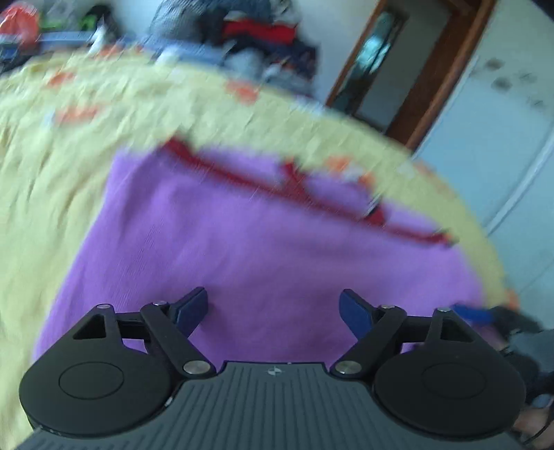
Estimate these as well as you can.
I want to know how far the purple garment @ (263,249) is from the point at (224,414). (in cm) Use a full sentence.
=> A string stretched from the purple garment @ (263,249) to the point at (224,414) would measure 17.5 centimetres.
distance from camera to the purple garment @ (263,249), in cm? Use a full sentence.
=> The scene depth at the purple garment @ (263,249) is 21.6 centimetres.
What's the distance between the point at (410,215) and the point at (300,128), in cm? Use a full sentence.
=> A straight line from the point at (410,215) to the point at (300,128) would be 26.8 centimetres long.
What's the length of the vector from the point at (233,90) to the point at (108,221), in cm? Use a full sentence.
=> Measured in 3D, the distance from the point at (233,90) to the point at (108,221) is 48.0 centimetres.
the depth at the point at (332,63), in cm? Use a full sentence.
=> Seen from the camera, the point at (332,63) lies at a depth of 196.0 centimetres.
